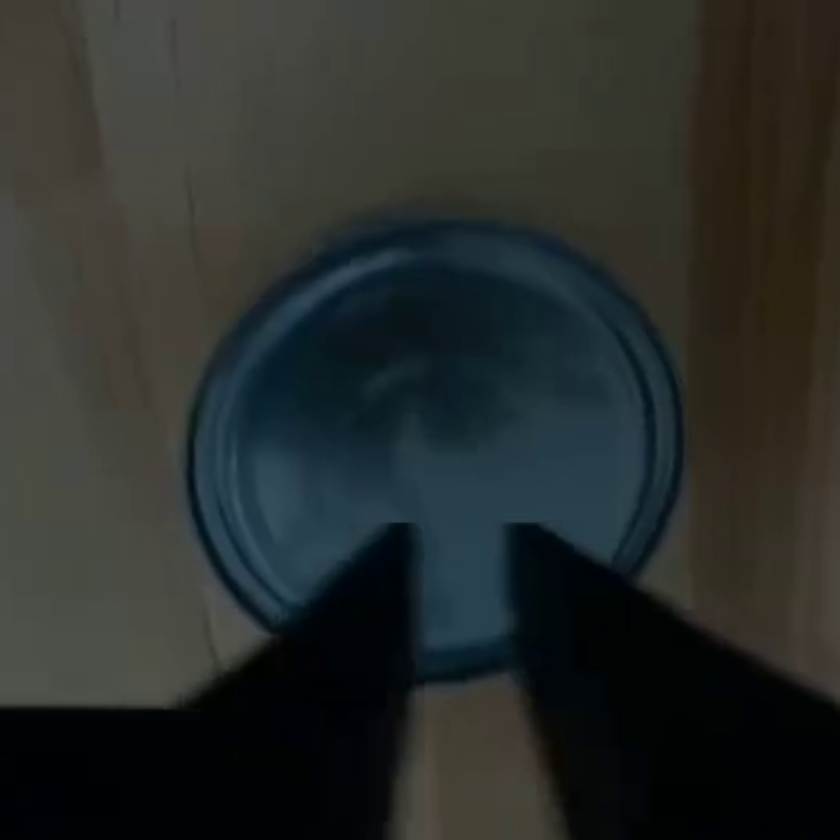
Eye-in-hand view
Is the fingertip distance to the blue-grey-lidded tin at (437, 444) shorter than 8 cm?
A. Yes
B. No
A
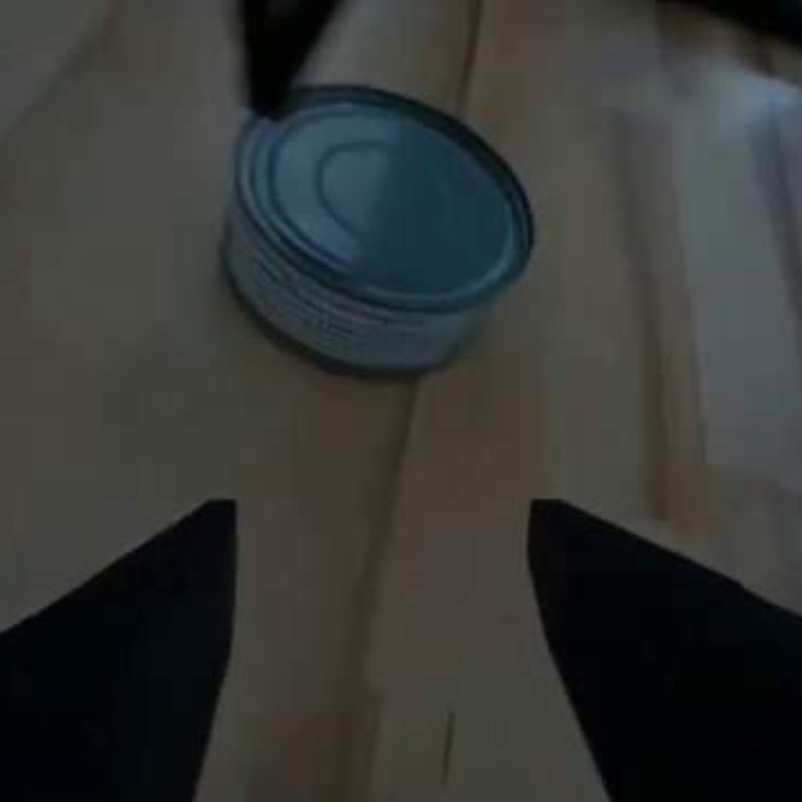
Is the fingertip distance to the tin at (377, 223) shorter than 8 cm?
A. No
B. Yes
A
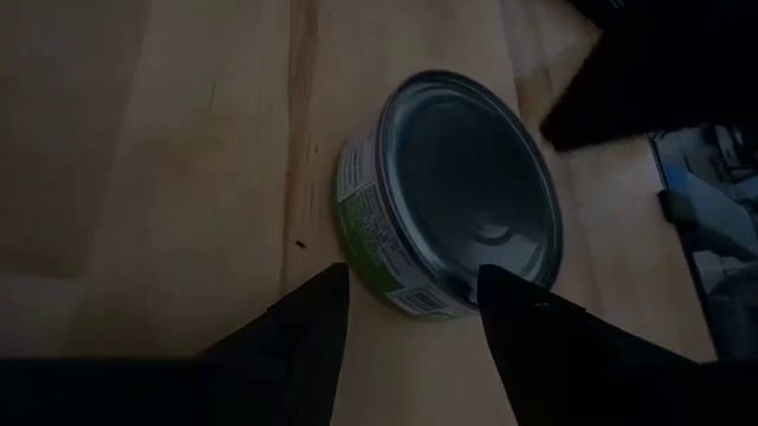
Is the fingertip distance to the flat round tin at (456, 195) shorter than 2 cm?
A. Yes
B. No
B
